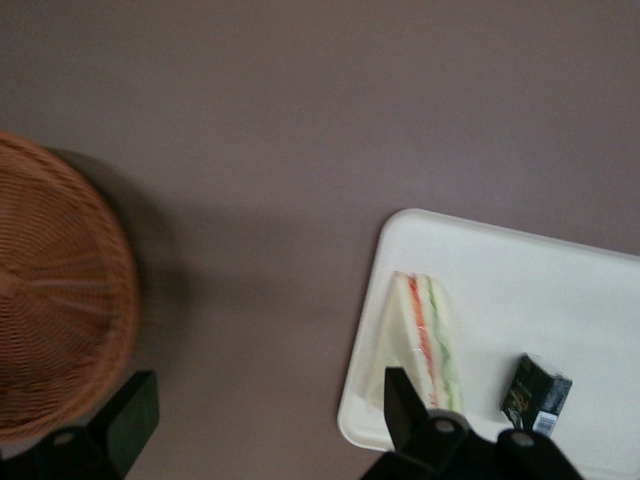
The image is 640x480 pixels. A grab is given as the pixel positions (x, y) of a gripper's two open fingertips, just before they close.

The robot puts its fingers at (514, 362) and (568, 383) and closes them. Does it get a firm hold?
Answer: Yes

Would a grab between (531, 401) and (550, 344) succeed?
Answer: No

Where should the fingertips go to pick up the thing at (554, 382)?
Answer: [[501, 420], [561, 365]]

